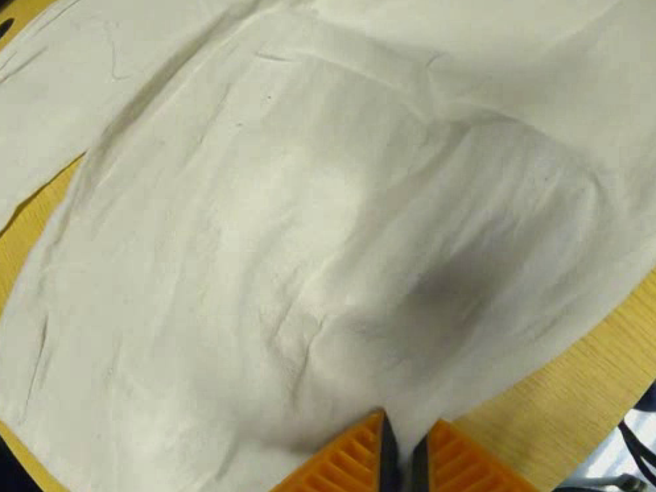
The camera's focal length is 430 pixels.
Depth estimate for the point at (x=199, y=387), please. (in mm) No need to be exact.
134 mm.
Estimate the distance from the camera to the point at (x=514, y=114). (in mm) No need to be exact.
135 mm.
what's the real distance the point at (x=283, y=267) to the point at (x=586, y=410)
(in mm) No need to be exact.
115 mm.
Please estimate how far the point at (x=514, y=114) lies from the point at (x=199, y=387). (in mm) No need to be exact.
156 mm.
Give me the direct distance from the point at (x=514, y=57) to the point at (x=407, y=219). (in mm) No need to be exact.
92 mm.
What's the z-distance of the point at (x=239, y=339) from the camera, in mm? No need to be exact.
136 mm.
Which is farther from the spot the photo was taken from, the point at (x=514, y=57) or the point at (x=586, y=410)?
The point at (x=514, y=57).
